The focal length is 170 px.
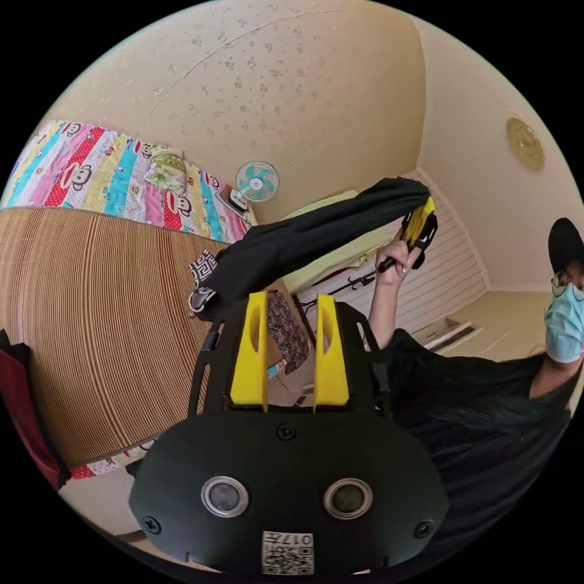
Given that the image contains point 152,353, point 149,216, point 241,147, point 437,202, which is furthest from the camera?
point 437,202

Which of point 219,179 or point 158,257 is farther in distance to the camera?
point 219,179

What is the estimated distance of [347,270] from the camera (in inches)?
92.29

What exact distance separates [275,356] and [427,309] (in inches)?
86.56

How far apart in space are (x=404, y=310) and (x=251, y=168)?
240.6 cm

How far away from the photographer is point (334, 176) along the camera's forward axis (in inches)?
71.66

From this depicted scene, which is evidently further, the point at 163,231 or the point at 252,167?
the point at 252,167

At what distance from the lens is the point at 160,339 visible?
476 mm

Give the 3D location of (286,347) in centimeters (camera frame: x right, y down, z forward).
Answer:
(-5.2, 29.5, 101.0)

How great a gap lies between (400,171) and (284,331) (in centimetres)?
307.2

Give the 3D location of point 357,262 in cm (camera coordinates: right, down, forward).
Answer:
(84.9, -48.4, 221.0)

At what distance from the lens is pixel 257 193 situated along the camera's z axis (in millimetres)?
1302

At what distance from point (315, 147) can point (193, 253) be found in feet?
5.254

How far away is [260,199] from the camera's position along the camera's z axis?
135.1 centimetres

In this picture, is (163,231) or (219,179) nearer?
(163,231)

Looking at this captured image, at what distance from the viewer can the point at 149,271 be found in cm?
52.2

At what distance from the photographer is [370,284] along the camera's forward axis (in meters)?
2.208

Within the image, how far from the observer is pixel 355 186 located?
212.8 cm

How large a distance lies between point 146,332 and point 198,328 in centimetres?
21.5

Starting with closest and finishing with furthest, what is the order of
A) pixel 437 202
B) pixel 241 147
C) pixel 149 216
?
pixel 149 216
pixel 241 147
pixel 437 202

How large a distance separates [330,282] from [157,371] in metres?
2.271

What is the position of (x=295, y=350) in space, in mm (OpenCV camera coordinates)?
(3, 337, 1071)

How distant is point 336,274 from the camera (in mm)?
2334
